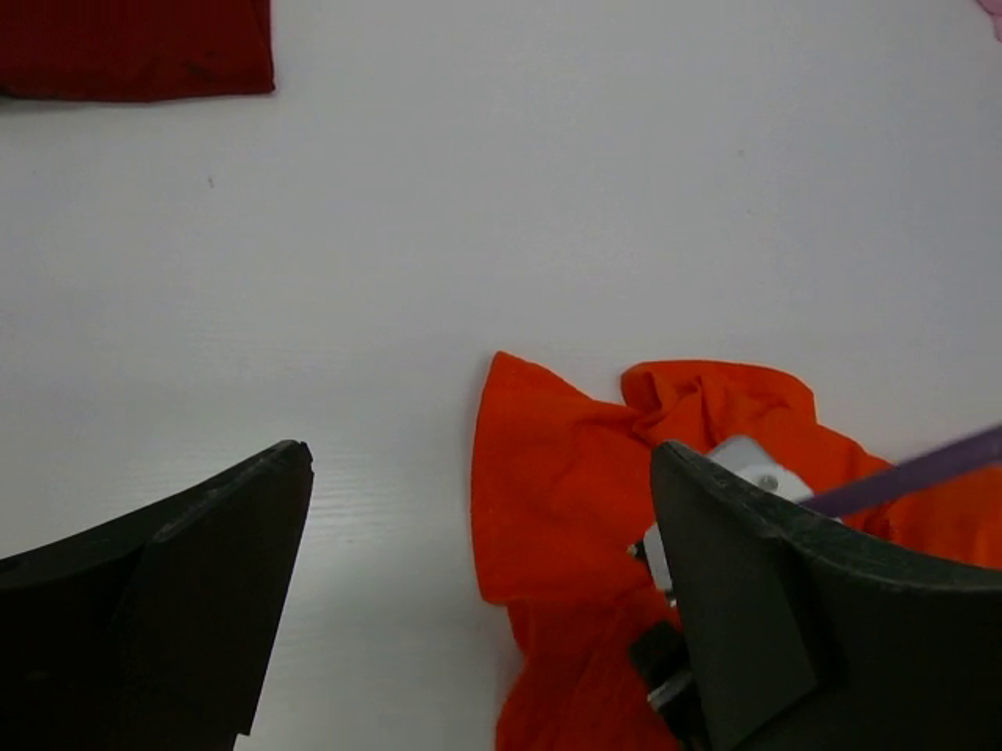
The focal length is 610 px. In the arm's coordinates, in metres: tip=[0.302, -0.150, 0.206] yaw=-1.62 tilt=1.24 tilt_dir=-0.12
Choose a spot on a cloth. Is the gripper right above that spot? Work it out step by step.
Cloth: pixel (561, 457)
Where the gripper would land: (423, 534)
Gap right in the image ≈ 0.075 m
Gap up in the image ≈ 0.042 m
Image right, in the arm's axes = (cos(yaw), sin(yaw)) = (cos(-1.62), sin(-1.62)) = (-0.049, -0.999)
Image up, in the arm's axes = (-sin(yaw), cos(yaw)) = (0.999, -0.049)
Move = gap right × image right + gap up × image up = 0.075 × (-0.049, -0.999) + 0.042 × (0.999, -0.049) = (0.038, -0.077) m
New position = tip + move = (0.302, -0.150) + (0.038, -0.077) = (0.340, -0.227) m
Length of the move = √(0.038² + (-0.077)²) = 0.086 m
Lined up (within 0.02 m)? 0.086 ≥ 0.02, so no
